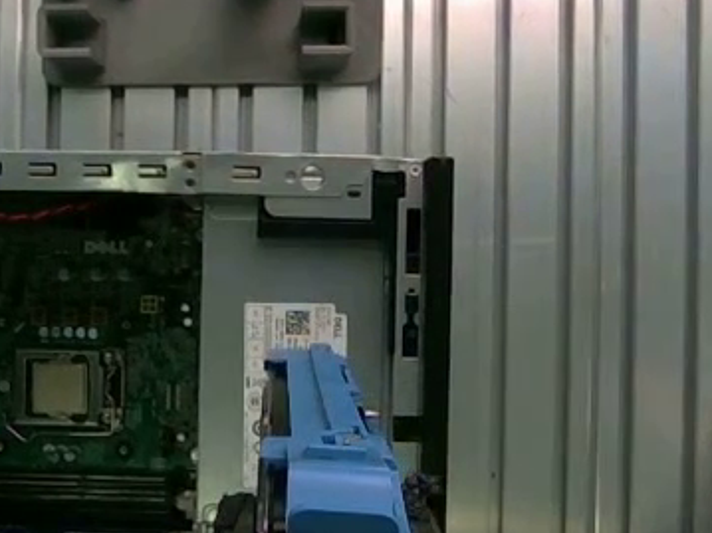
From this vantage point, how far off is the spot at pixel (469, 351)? About 497 mm
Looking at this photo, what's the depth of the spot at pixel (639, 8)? About 495 mm
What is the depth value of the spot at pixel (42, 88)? About 461 mm
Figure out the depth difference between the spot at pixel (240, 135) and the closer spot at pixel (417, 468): About 151 mm
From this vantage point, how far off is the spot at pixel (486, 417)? About 500 mm
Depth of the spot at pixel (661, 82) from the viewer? About 499 mm
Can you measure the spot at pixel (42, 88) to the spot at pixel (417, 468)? About 319 mm
